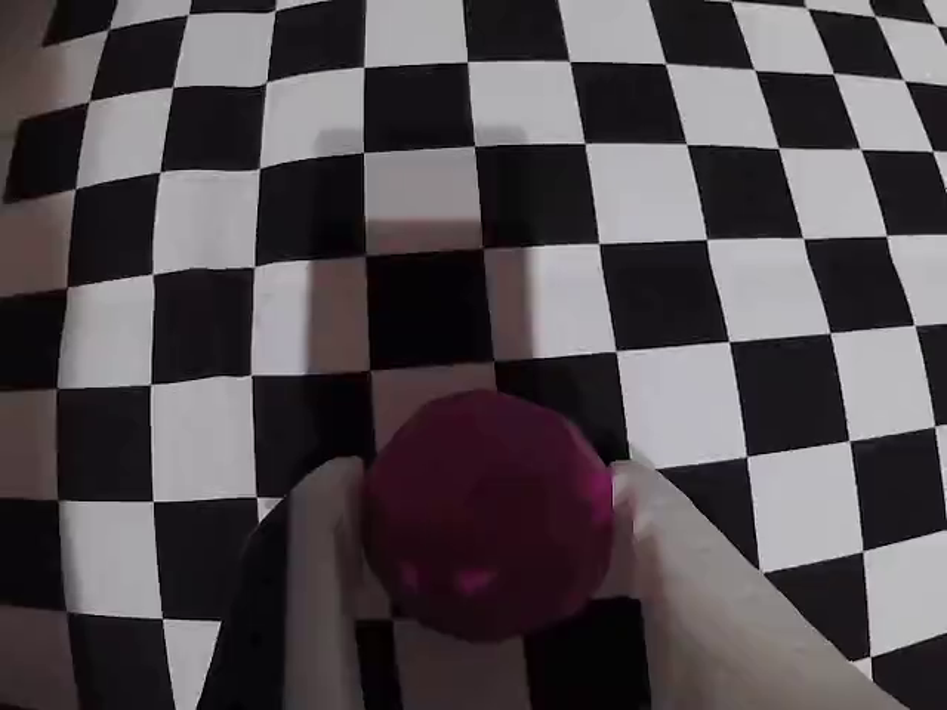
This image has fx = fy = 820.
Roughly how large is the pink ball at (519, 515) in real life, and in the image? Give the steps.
Actual size ≈ 3.6 cm
Edge pixels: (363, 515), (611, 515)
Apparent size = 611 − 363 = 248 px
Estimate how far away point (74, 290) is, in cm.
13.0
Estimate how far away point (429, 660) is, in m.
0.119
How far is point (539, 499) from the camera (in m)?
0.108
